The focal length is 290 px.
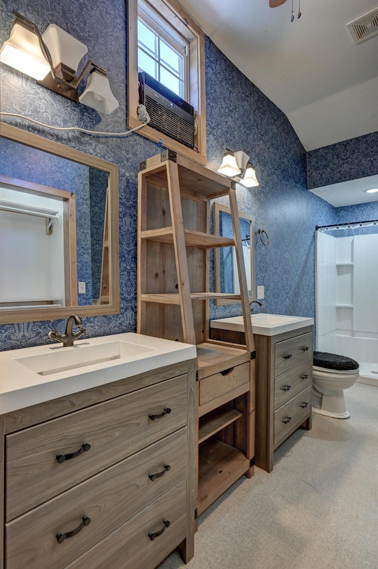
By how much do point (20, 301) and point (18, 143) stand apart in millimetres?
631

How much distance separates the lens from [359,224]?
363 cm

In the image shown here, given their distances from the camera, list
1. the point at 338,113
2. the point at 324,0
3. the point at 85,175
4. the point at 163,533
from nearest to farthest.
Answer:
the point at 163,533 < the point at 85,175 < the point at 324,0 < the point at 338,113

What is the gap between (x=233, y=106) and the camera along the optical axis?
232 centimetres

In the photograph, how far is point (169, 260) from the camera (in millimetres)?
1726

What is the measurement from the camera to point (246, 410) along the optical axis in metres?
1.73

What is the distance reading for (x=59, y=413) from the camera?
0.79 meters

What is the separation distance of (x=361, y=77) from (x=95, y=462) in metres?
3.45

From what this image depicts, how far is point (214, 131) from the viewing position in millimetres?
2131

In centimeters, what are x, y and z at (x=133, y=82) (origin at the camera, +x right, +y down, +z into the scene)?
(-30, -109, 155)

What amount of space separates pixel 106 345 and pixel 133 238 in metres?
0.60

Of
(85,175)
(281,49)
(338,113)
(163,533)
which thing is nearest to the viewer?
(163,533)

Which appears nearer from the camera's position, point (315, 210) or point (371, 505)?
point (371, 505)

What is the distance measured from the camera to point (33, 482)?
735 millimetres

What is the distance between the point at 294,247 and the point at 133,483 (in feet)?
9.42

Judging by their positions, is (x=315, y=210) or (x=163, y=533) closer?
(x=163, y=533)

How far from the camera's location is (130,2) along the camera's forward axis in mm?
1534

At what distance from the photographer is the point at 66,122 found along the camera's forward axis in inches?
50.6

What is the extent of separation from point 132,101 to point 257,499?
2.26m

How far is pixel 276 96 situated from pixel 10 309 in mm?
2960

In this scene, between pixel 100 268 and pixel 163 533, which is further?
pixel 100 268

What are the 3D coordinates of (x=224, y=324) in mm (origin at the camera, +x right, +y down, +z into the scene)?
(243, 277, 1979)

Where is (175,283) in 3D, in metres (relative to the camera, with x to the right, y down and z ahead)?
(-0.08, 0.00, 1.77)
